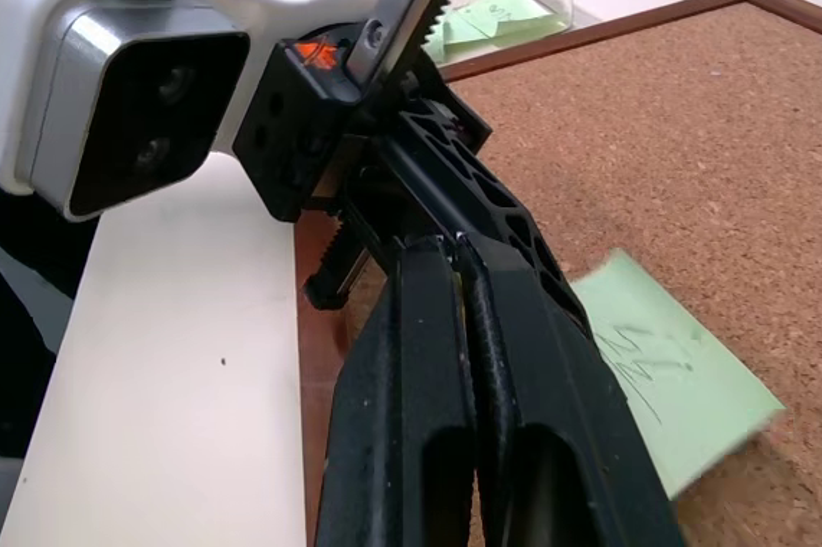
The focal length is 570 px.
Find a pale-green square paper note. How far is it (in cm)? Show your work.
Location: (668, 364)
Edges: (587, 274), (728, 454)
Span in pixels = sqrt((728 - 587)^2 + (454 - 274)^2) = 229 px
Actual span: about 6.3 cm
Distance from the camera = focal length * actual span / span in pixels = 570 * 6.3 / 229 = 15.7 cm
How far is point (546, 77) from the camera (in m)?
0.30
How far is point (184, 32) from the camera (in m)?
0.10
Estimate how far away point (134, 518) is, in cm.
17.1
